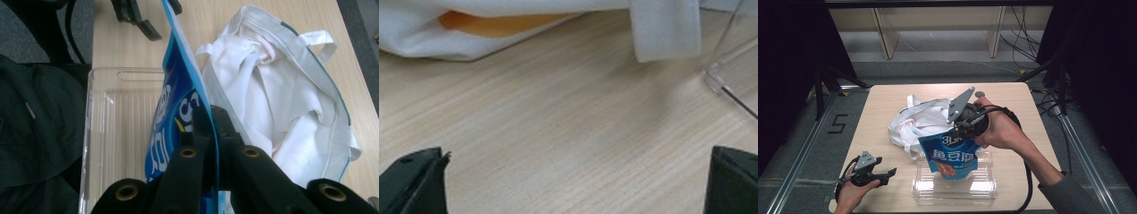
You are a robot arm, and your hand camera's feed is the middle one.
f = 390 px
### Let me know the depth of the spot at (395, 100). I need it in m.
About 0.173 m

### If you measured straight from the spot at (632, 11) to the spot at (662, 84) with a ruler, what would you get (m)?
About 0.061 m

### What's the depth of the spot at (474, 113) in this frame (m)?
About 0.172 m

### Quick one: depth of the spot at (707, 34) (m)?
About 0.219 m

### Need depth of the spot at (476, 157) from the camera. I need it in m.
About 0.158 m

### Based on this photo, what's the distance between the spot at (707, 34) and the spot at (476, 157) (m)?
About 0.142 m

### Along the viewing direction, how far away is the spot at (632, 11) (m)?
About 0.142 m

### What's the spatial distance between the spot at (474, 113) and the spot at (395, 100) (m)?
About 0.037 m

